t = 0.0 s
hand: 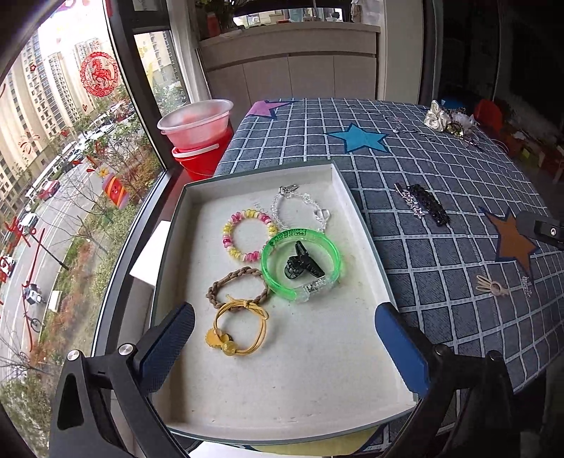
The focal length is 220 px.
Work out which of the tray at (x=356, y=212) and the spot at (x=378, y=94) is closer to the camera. Should be the tray at (x=356, y=212).
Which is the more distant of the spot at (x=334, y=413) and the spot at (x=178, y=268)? The spot at (x=178, y=268) is deeper.
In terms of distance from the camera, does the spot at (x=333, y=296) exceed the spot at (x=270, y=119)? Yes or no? No.
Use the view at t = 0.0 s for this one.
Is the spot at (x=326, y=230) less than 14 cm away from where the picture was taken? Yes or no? No.
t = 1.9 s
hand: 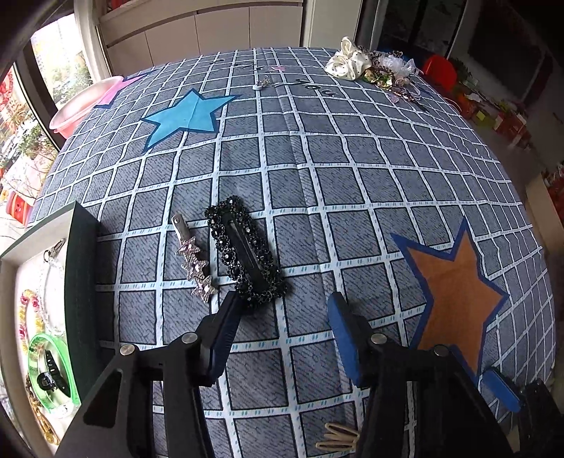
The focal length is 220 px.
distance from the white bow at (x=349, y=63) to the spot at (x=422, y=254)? Straight line: 30.5 cm.
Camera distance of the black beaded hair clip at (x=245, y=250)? Maybe 13.2 cm.
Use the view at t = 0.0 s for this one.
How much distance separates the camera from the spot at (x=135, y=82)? The depth is 66.1 cm.
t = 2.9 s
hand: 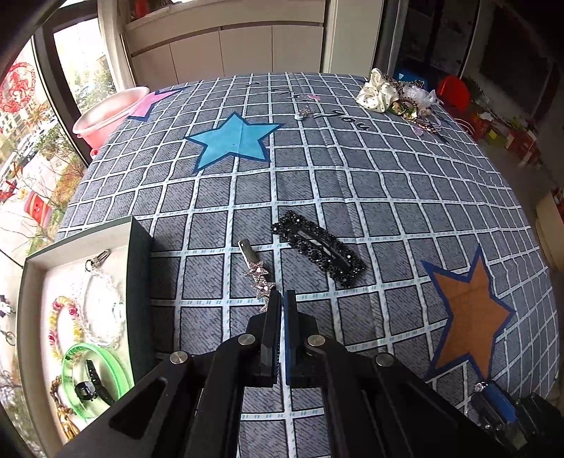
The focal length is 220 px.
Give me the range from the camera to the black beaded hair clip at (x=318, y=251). It's about 16.6 cm away.
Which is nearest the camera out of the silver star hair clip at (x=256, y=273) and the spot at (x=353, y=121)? The silver star hair clip at (x=256, y=273) is nearer.
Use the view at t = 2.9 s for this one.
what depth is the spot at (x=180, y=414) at About 4.2 cm from the camera.
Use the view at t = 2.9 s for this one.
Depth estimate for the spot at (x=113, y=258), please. Around 16.0 cm.
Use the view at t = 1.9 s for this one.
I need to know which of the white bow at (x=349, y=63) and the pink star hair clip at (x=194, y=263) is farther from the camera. The more distant is the white bow.
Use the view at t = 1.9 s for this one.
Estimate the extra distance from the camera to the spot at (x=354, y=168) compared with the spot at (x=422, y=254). Just about 3.1 cm.
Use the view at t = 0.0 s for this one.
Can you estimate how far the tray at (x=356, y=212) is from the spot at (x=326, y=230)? Around 4.1 cm.
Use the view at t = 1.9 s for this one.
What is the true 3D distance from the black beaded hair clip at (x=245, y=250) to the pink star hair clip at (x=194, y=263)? Around 3.3 cm, point to point.
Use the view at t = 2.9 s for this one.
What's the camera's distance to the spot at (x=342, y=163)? 22.2 cm from the camera.
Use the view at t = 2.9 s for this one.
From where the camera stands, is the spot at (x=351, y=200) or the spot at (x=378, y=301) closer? The spot at (x=378, y=301) is closer.
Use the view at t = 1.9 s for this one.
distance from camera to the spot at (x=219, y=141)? Close to 18.0 cm.
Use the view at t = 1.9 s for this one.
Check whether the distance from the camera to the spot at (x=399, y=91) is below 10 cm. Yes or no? No.
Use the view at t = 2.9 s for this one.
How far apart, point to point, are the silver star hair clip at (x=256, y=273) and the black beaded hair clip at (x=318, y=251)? About 5.1 cm apart.
